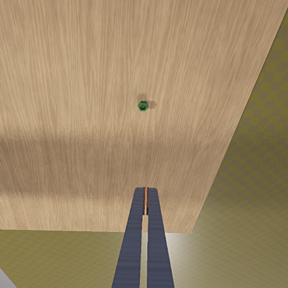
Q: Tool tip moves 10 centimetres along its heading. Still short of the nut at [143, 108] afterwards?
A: yes
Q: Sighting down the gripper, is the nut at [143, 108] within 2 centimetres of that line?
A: yes
